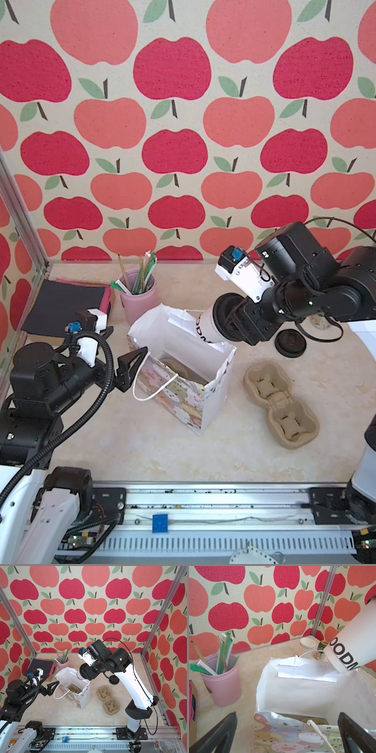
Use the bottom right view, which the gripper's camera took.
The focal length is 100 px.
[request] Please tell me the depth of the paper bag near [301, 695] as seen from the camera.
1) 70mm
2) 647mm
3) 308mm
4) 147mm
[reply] 3
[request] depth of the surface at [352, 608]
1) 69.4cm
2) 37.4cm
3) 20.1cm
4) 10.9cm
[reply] 1
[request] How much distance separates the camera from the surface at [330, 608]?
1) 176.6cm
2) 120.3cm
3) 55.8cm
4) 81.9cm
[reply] 4
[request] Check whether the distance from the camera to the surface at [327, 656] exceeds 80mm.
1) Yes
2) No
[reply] 1
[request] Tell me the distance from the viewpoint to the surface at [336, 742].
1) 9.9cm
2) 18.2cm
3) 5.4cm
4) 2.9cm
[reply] 2
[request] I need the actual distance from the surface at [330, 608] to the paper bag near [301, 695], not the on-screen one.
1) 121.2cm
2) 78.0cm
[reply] 2
